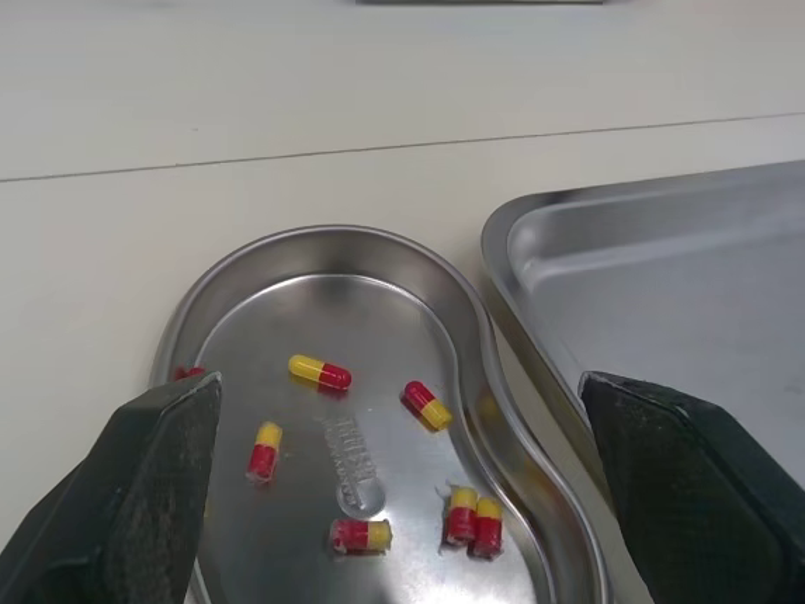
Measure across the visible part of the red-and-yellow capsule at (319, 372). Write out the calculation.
Real size: about 2.3 cm
Edge pixels: (288, 362), (350, 383)
Size in the image = sqrt((350 - 288)^2 + (383 - 362)^2) = 65 px
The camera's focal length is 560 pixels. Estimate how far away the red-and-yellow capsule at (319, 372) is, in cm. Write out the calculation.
Depth = focal length * real size / size in the image = 560 * 2.3 / 65 = 19.8 cm
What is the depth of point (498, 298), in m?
0.209
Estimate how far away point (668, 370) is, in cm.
22.0
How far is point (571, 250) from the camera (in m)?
0.252
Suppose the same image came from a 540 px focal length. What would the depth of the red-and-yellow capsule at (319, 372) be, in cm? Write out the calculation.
Depth = focal length * real size / size in the image = 540 * 2.3 / 65 = 19.1 cm
